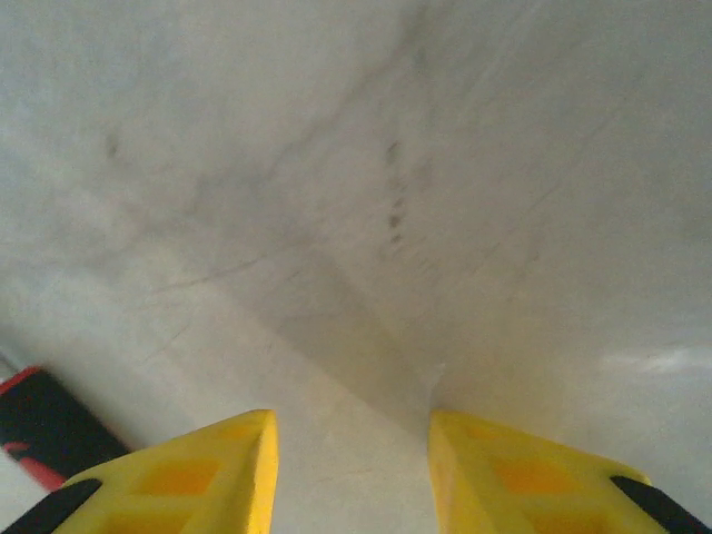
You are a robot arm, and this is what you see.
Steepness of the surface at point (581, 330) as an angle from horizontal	0 degrees
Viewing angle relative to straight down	27 degrees
